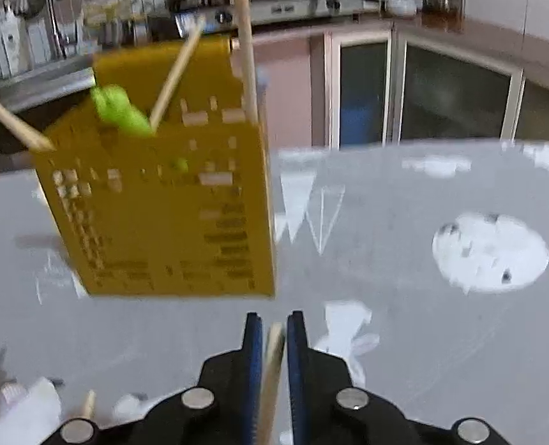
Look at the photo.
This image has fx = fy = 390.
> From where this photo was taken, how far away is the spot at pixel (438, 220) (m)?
~0.329 m.
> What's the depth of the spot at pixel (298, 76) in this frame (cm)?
~128.0 cm.
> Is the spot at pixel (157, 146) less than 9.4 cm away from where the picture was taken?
No.
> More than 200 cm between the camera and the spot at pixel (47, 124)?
No.
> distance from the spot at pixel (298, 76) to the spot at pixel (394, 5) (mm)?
~572 mm.
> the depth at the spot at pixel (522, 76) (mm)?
~939 mm.
